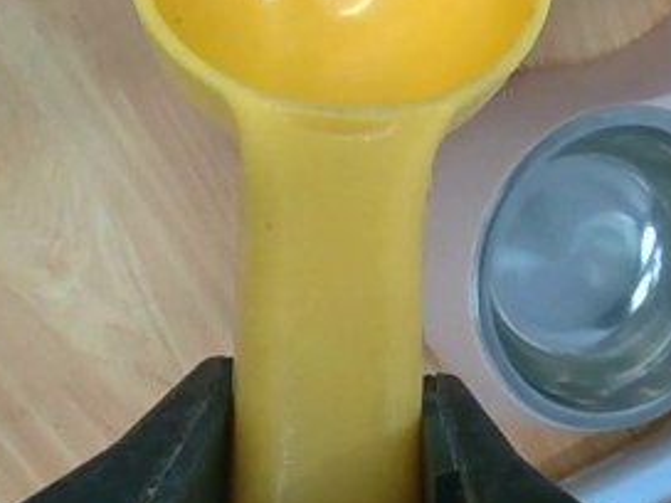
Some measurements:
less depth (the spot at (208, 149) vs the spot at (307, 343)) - The spot at (307, 343)
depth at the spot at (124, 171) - 41 cm
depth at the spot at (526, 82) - 45 cm
